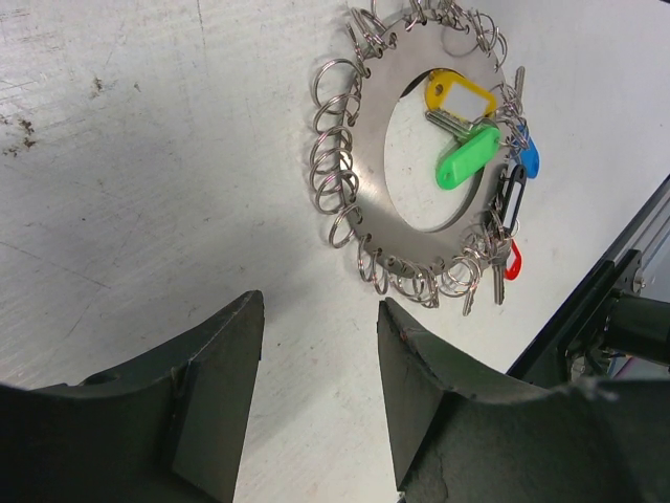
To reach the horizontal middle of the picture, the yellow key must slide left.
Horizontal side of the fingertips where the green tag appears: right
